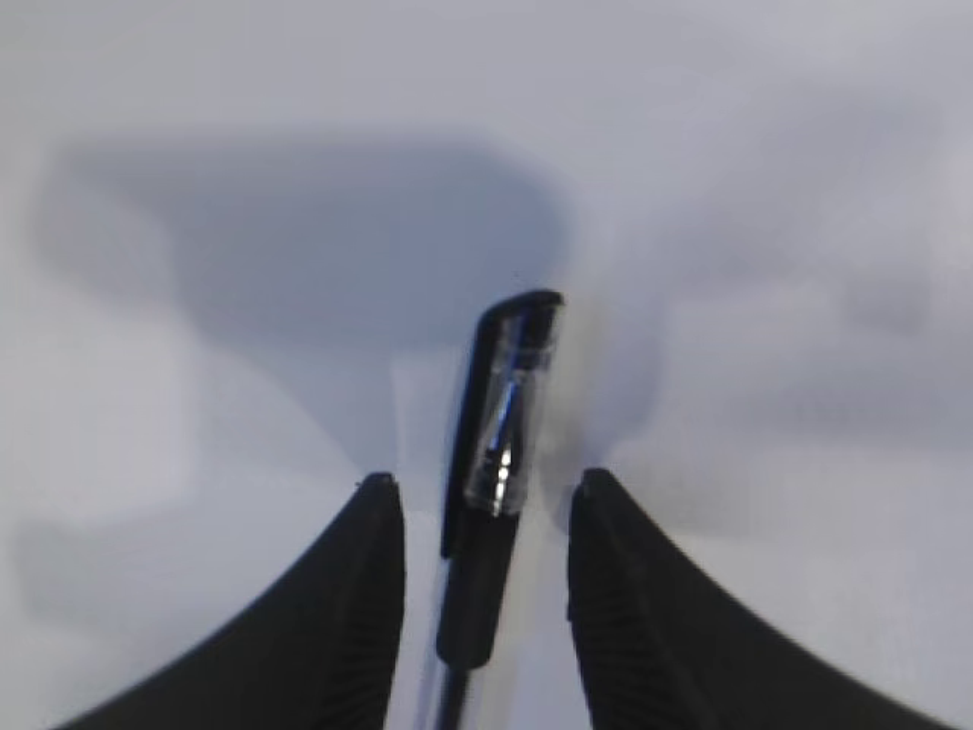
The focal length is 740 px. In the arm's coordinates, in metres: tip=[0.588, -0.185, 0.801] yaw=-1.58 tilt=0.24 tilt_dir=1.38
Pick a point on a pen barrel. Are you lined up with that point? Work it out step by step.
Pen barrel: pixel (484, 540)
Going straight down, the gripper lands at: (481, 492)
Offset right in the picture ≈ 0.001 m
Offset up in the picture ≈ -0.008 m
Picture right, in the arm's axes = (cos(yaw), sin(yaw)) = (cos(-1.58), sin(-1.58)) = (-0.009, -1.000)
Picture up, in the arm's axes = (-sin(yaw), cos(yaw)) = (1.000, -0.009)
Move = offset right × picture right + offset up × picture up = 0.001 × (-0.009, -1.000) + (-0.008) × (1.000, -0.009) = (-0.008, -0.001) m
Target = tip + move = (0.588, -0.185) + (-0.008, -0.001) = (0.580, -0.186) m
Length of the move = √((-0.008)² + (-0.001)²) = 0.008 m
Lined up (within 0.02 m)? 0.008 < 0.02, so yes
